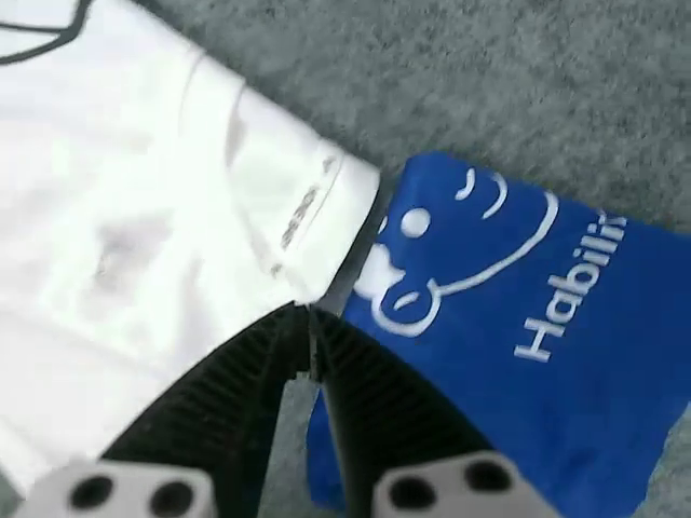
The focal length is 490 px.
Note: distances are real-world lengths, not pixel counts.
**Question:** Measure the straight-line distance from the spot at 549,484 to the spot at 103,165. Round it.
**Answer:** Somewhere around 0.25 m.

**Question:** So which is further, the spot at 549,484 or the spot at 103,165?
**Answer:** I'd go with the spot at 549,484.

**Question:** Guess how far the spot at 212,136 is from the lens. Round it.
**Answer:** 0.18 m from the camera.

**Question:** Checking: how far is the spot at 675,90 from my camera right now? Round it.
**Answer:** Its depth is about 0.20 m.

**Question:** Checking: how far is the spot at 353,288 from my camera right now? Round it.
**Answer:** Roughly 0.20 m from the viewpoint.

